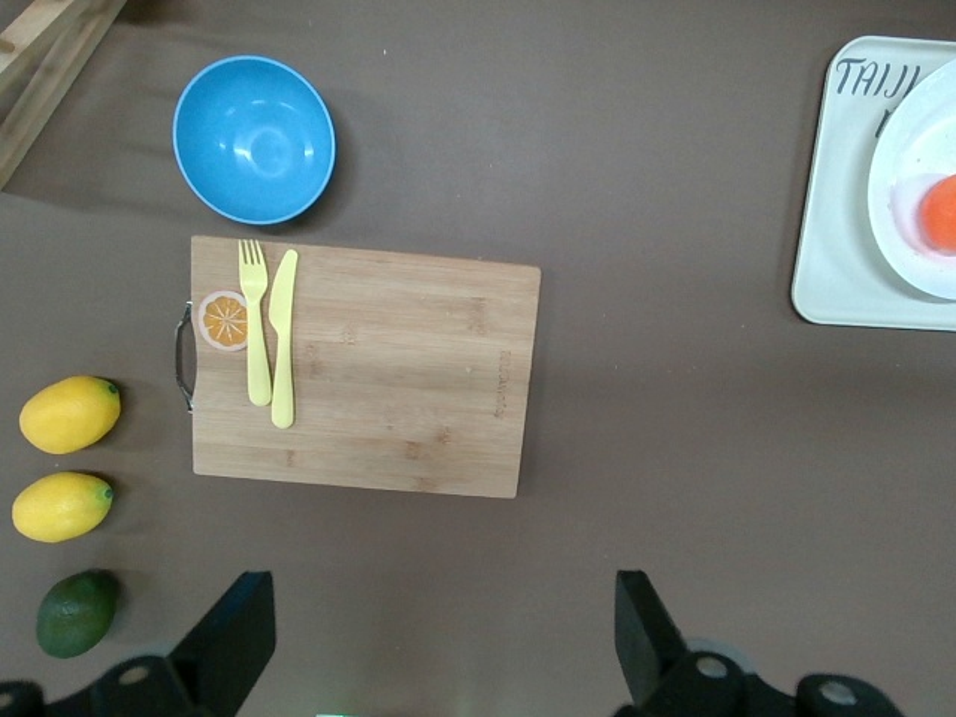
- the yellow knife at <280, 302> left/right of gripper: left
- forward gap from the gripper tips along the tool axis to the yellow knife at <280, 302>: 39.2 centimetres
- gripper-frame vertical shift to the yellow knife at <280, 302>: up: 8.7 centimetres
